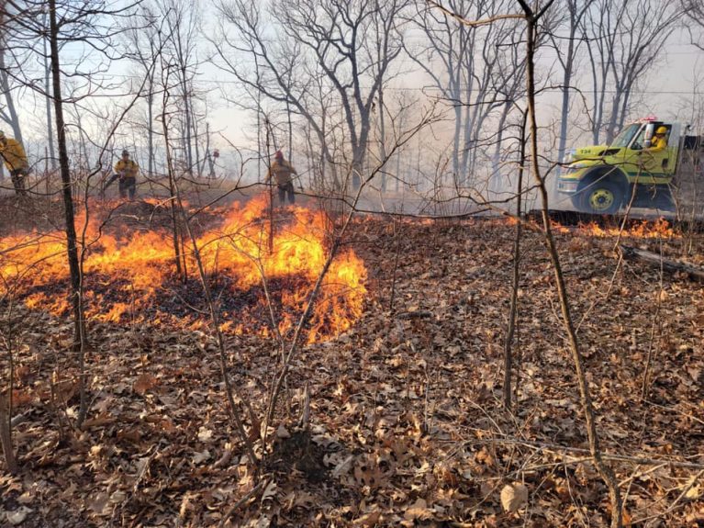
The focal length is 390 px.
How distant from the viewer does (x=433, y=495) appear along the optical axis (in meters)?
3.11

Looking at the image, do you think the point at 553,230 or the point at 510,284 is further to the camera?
the point at 553,230

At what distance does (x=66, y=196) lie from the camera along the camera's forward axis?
441 cm

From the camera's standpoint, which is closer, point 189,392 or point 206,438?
point 206,438

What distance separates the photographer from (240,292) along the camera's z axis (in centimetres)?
778

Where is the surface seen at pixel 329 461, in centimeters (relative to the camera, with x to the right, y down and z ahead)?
(-19, 174, 346)

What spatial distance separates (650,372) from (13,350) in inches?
328

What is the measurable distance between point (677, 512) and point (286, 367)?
3100 mm

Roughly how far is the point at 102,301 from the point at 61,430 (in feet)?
14.8

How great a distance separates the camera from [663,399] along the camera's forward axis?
4324 millimetres

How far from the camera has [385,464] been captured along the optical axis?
349 centimetres

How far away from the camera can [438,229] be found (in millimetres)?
11344

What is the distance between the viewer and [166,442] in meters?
3.58

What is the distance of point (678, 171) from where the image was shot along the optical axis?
10.5 meters

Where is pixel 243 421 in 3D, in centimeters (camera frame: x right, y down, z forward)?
(-107, 156, 389)

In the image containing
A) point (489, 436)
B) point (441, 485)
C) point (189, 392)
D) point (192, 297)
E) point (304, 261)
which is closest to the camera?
point (441, 485)

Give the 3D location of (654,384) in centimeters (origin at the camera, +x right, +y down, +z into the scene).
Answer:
(351, 139, 456)

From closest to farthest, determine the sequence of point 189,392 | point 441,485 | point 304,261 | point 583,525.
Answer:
point 583,525, point 441,485, point 189,392, point 304,261

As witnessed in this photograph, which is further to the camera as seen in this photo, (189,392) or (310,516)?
(189,392)

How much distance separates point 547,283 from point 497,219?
545 centimetres

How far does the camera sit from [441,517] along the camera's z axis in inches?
115

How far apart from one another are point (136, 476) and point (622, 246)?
8920 mm

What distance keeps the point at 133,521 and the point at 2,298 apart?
6.40ft
